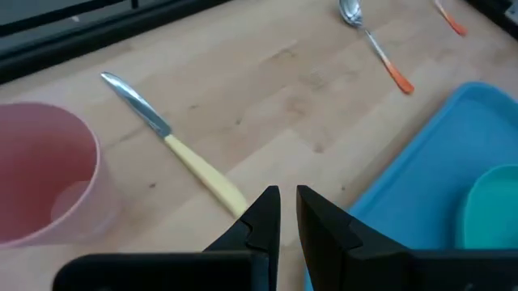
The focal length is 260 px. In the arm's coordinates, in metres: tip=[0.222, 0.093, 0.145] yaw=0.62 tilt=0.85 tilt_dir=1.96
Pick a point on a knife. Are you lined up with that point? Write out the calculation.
Knife: pixel (175, 145)
Where the gripper would land if lowered straight down: (229, 241)
Offset right in the picture: about -0.062 m
Offset up in the picture: about 0.089 m
Picture right, in the arm's axes = (cos(yaw), sin(yaw)) = (cos(0.62), sin(0.62)) = (0.814, 0.581)
Picture up, in the arm's axes = (-sin(yaw), cos(yaw)) = (-0.581, 0.814)
Move = offset right * picture right + offset up * picture up = -0.062 * (0.814, 0.581) + 0.089 * (-0.581, 0.814) = (-0.102, 0.036) m
New position = tip + move = (0.222, 0.093) + (-0.102, 0.036) = (0.120, 0.129) m
Length of the move = sqrt((-0.102)^2 + 0.036^2) = 0.108 m
Lined up (within 0.02 m)? 0.108 >= 0.02, so no
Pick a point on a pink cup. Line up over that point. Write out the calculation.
Pink cup: pixel (44, 175)
Where the gripper would land if lowered straight down: (229, 241)
Offset right in the picture: about -0.151 m
Offset up in the picture: about 0.039 m
Picture right, in the arm's axes = (cos(yaw), sin(yaw)) = (cos(0.62), sin(0.62)) = (0.814, 0.581)
Picture up, in the arm's axes = (-sin(yaw), cos(yaw)) = (-0.581, 0.814)
Move = offset right * picture right + offset up * picture up = -0.151 * (0.814, 0.581) + 0.039 * (-0.581, 0.814) = (-0.146, -0.056) m
New position = tip + move = (0.222, 0.093) + (-0.146, -0.056) = (0.076, 0.037) m
Length of the move = sqrt((-0.146)^2 + (-0.056)^2) = 0.156 m
Lined up before moving (within 0.02 m)? 0.156 >= 0.02, so no
